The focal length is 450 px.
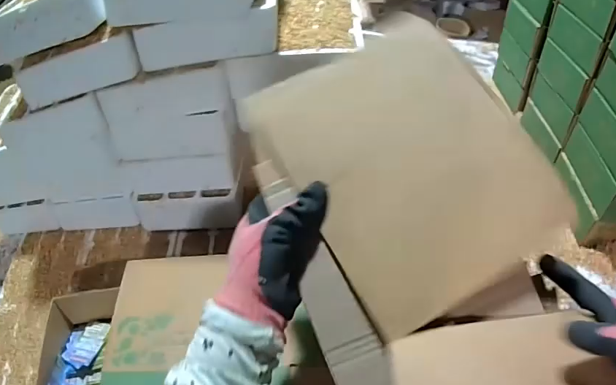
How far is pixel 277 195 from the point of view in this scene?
1.280 feet

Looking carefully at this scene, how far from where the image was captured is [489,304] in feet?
1.05

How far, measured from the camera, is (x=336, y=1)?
2.284 ft

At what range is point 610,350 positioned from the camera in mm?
255

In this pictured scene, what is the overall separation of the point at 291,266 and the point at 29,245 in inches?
28.16

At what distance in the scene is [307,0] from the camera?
2.290ft

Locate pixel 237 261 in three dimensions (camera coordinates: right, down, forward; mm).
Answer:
(-55, 52, 344)

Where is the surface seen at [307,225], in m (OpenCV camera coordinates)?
(0.000, 0.027, 0.362)

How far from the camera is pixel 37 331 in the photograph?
0.63m

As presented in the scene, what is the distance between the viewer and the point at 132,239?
75.4 centimetres

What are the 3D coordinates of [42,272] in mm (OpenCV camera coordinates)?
(-508, 115, 734)

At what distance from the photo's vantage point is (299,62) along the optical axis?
0.59 metres

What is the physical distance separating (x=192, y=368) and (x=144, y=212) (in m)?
0.51

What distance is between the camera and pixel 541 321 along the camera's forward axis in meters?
0.31
